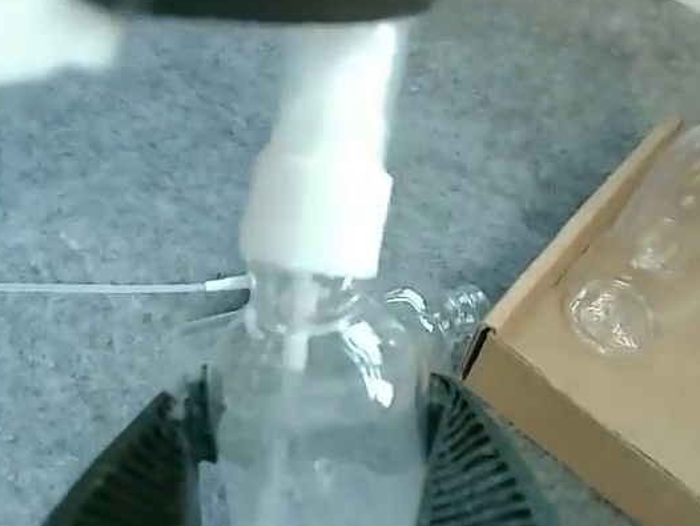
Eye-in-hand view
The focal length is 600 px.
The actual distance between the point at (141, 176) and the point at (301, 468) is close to 20.4 cm.
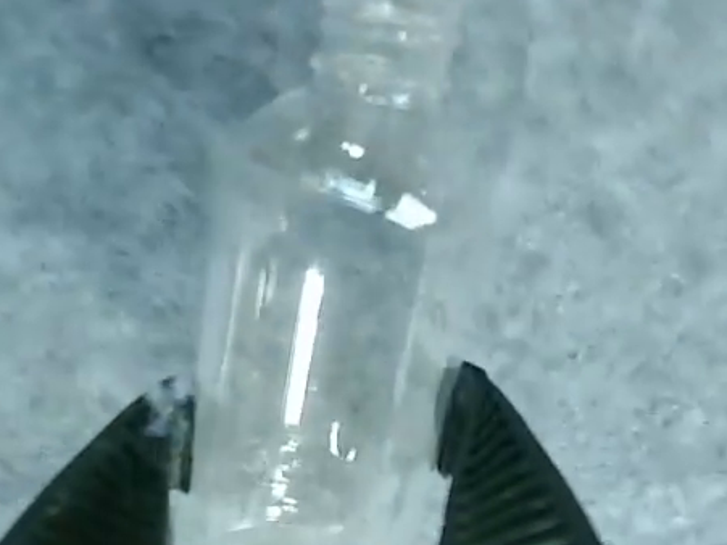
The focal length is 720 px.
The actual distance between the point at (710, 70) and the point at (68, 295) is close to 11.6 cm.
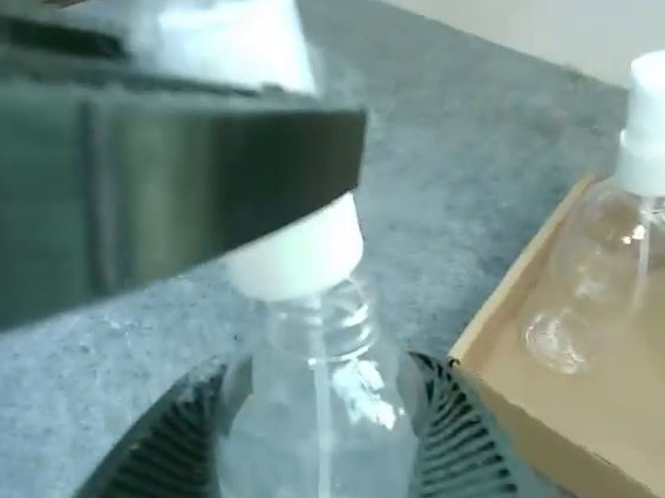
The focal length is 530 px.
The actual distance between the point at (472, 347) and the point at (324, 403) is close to 12.9 cm.
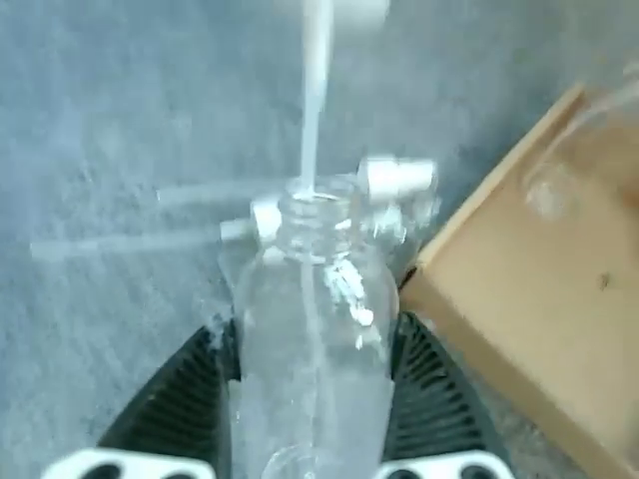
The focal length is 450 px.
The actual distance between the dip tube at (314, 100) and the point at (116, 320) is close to 16.6 cm.
